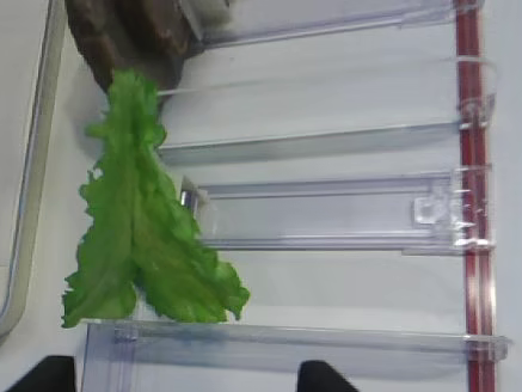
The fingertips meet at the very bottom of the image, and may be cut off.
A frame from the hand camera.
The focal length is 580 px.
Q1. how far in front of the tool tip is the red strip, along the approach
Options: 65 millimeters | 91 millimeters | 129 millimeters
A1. 129 millimeters

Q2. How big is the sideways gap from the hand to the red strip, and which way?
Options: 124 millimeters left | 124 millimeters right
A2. 124 millimeters right

